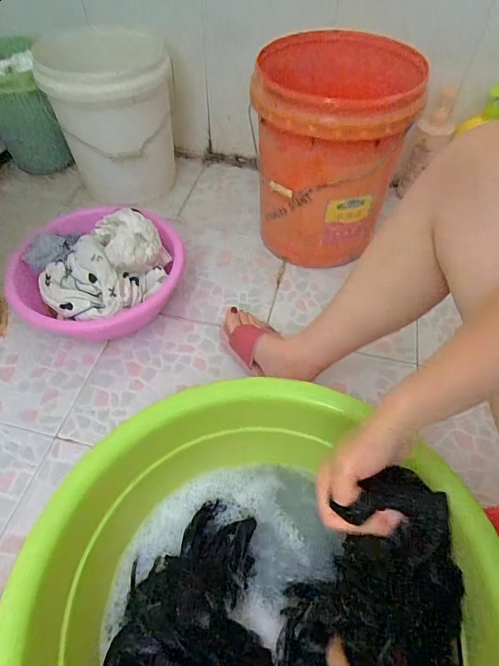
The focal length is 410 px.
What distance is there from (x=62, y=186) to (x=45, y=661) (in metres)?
0.990

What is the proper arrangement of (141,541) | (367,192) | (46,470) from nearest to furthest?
(141,541) → (46,470) → (367,192)

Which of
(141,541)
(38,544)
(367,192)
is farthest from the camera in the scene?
(367,192)

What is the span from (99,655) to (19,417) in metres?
0.385

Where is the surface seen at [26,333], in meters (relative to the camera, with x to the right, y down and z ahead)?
(-0.425, 0.000, 0.784)

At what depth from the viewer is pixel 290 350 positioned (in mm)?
663

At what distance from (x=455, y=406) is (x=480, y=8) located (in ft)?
2.458

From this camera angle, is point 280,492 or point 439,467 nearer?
point 439,467

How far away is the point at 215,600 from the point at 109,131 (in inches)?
34.36

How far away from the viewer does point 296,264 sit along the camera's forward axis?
0.920m

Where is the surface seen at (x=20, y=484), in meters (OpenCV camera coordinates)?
(-0.354, 0.233, 0.635)

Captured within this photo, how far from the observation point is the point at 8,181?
1.054 metres

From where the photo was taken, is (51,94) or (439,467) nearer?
(439,467)

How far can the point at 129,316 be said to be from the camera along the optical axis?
72.8 cm

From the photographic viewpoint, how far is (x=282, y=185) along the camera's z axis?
2.508 ft

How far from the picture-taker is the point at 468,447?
68.0 cm

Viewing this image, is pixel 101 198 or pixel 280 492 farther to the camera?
pixel 101 198

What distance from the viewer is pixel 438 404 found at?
365 mm

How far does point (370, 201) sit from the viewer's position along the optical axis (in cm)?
80.1

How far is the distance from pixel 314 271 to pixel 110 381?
1.597 ft

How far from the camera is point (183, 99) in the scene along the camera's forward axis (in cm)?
98.0

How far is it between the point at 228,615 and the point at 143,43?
105.7cm

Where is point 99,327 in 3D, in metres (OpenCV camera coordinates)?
(-0.260, -0.010, 0.717)
